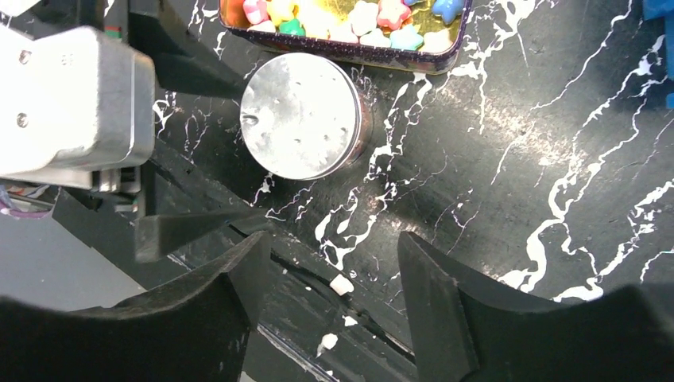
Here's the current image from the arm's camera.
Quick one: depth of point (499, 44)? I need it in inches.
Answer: 9.7
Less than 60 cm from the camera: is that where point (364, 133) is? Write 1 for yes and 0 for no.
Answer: 1
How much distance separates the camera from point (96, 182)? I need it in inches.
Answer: 6.3
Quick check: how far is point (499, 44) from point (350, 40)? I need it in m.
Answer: 0.108
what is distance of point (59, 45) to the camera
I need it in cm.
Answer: 10.3
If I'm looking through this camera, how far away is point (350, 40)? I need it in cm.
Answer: 25.7
